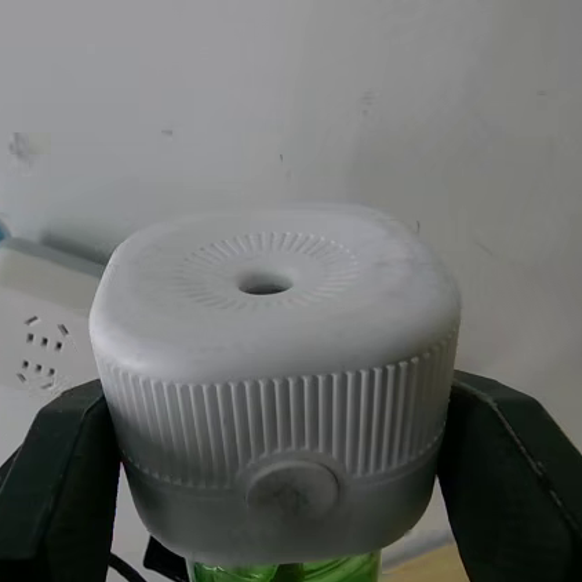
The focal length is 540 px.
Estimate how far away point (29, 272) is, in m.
0.21
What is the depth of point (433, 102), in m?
0.17
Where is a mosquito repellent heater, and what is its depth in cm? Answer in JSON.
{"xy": [276, 374], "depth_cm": 6.9}
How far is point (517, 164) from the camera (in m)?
0.18
